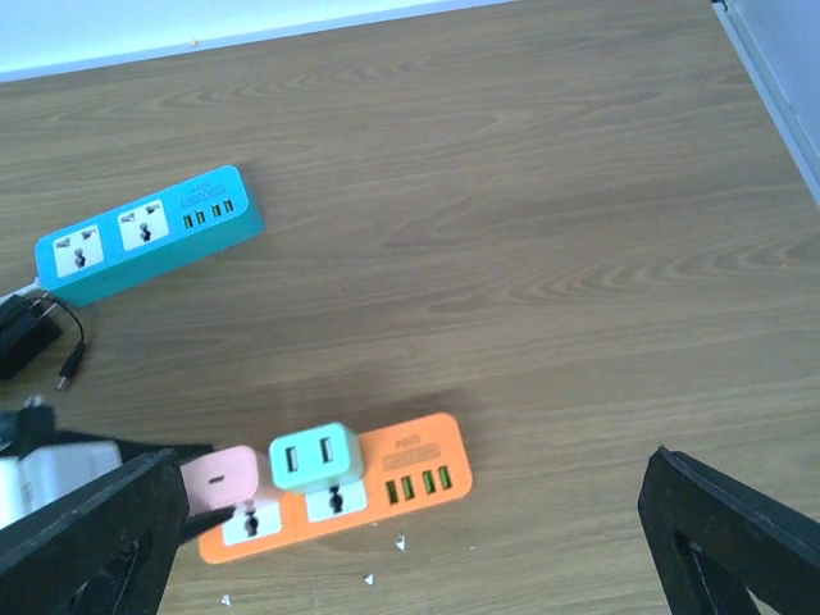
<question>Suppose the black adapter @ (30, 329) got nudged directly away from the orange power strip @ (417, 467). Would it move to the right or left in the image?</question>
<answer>left</answer>
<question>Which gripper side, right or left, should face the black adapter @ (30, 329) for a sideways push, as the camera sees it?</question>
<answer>left</answer>
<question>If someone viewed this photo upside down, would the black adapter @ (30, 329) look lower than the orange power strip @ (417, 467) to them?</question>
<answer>yes</answer>
